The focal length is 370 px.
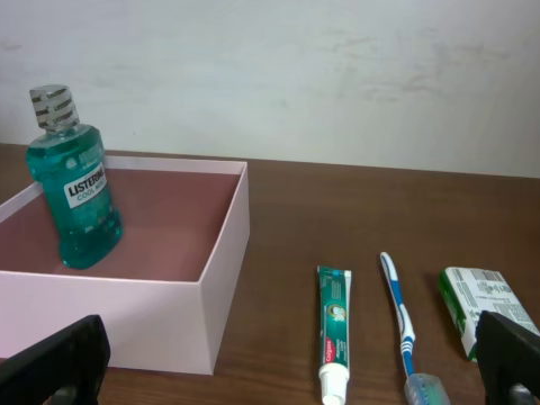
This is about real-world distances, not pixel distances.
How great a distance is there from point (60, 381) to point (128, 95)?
619 mm

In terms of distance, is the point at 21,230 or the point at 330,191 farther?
the point at 330,191

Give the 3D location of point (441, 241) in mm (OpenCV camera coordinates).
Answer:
(205, 46, 428)

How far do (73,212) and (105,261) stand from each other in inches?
2.77

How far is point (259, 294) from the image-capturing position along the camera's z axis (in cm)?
35.2

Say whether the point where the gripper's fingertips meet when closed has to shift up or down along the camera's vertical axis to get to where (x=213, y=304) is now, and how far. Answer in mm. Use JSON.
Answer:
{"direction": "down", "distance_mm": 39}

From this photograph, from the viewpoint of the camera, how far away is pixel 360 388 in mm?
265

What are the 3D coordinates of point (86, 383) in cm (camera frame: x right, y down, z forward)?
(-4.3, 4.3, 8.7)

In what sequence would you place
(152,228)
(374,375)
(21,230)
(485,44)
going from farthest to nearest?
(485,44), (152,228), (21,230), (374,375)

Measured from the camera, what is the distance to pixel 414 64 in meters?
0.528

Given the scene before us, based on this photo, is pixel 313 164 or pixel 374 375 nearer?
pixel 374 375

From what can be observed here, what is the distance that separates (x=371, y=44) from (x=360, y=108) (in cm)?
9.5

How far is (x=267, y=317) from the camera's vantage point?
1.069 feet

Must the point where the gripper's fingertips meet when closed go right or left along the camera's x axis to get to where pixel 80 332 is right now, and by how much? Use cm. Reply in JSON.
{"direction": "left", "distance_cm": 4.7}

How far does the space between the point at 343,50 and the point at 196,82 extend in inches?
9.38

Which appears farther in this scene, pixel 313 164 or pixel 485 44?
pixel 313 164

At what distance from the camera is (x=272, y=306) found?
0.338m

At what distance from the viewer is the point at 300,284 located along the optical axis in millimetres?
364

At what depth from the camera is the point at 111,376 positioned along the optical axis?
278 millimetres

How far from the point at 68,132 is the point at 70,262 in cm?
13.4

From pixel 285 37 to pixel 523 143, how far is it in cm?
40.7

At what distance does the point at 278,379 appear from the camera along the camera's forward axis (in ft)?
0.894

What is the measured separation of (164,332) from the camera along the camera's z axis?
0.837 ft

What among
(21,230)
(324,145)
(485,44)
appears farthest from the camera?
(324,145)

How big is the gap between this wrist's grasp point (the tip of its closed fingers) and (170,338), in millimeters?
189

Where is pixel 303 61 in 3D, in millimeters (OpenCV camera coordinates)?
(51, -214, 551)

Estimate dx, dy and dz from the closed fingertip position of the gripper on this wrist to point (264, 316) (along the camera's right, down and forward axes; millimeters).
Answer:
(-7, 68, 232)
